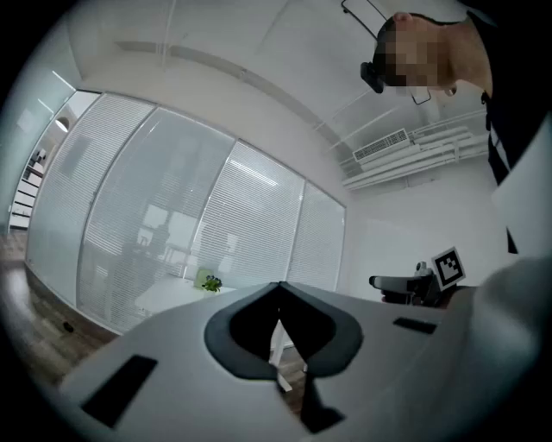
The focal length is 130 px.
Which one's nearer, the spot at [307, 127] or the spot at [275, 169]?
spot at [275, 169]
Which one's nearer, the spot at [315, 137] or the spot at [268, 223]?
spot at [268, 223]
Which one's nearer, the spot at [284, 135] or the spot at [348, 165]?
spot at [284, 135]
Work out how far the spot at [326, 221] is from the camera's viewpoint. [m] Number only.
1.86
